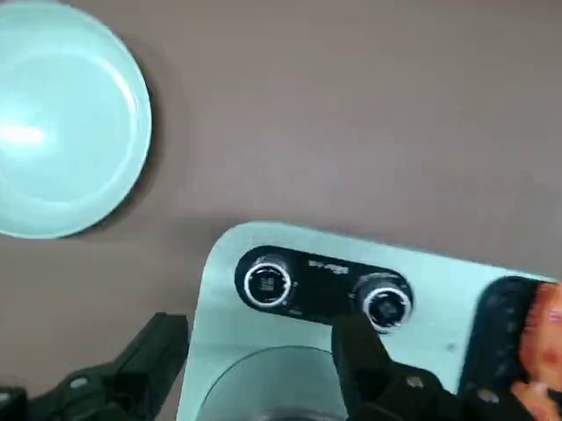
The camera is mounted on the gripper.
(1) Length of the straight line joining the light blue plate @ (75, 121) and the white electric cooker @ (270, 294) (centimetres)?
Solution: 24.1
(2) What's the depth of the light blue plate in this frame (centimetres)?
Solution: 31.0
